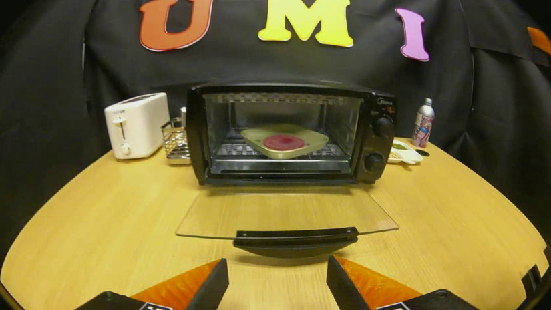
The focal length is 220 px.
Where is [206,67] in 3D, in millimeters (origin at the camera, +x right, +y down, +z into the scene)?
(-221, -324, 609)

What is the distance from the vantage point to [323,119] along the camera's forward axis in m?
0.51

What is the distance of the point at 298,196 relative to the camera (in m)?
0.33

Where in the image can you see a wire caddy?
(175,143)

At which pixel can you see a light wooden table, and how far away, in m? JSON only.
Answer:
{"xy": [109, 235], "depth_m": 0.224}

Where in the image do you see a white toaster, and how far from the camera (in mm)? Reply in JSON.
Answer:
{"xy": [137, 125], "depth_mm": 402}

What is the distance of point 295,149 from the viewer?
13.99 inches

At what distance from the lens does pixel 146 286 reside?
0.16 meters

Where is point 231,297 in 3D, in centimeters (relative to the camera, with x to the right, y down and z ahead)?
(-4.6, 16.2, 16.7)

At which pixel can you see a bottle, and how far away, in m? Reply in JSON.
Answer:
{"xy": [423, 122], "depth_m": 0.526}

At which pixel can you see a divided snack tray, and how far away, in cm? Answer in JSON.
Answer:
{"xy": [405, 153], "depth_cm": 46.0}

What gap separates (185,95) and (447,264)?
799 millimetres

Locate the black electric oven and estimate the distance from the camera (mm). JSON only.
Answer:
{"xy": [289, 131], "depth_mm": 426}

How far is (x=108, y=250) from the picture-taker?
198 millimetres

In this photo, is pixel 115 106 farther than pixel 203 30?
No

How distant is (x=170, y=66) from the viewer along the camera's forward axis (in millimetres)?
592

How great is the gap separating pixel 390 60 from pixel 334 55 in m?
0.22

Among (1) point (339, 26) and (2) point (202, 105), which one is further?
(1) point (339, 26)

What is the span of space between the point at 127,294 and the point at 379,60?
0.92 metres

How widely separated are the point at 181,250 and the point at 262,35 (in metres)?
0.68

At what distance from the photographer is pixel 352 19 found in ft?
1.90

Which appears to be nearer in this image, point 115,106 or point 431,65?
point 115,106

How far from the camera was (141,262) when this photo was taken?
7.61 inches
